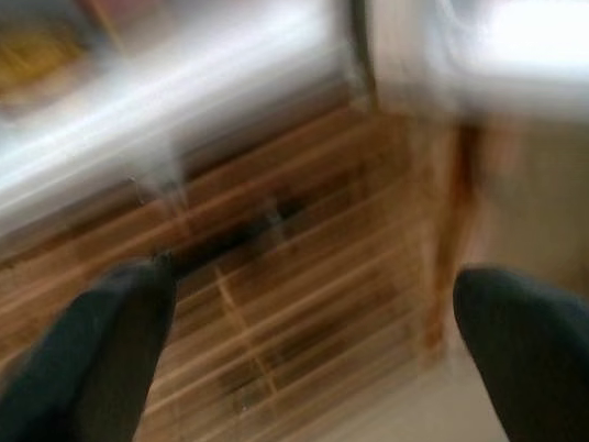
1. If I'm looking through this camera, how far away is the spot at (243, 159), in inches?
approximately 14.8in
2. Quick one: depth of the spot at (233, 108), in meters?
approximately 0.348m
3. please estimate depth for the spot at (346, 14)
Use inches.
approximately 13.7in
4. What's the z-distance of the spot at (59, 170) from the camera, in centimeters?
approximately 32.3cm
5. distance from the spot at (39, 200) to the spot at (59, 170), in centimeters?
approximately 2.6cm
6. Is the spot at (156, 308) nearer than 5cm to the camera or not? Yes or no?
no
